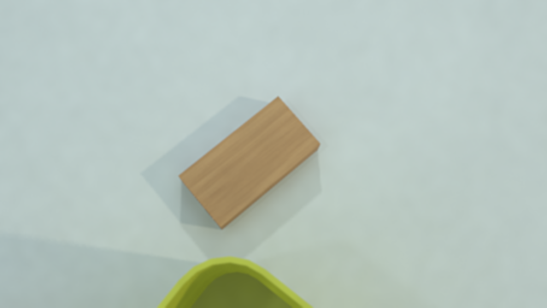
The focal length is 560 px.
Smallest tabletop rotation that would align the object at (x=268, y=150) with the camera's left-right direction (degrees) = 40
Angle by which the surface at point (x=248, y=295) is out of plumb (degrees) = 90
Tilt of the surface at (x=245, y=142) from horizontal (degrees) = 0
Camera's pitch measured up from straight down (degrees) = 14
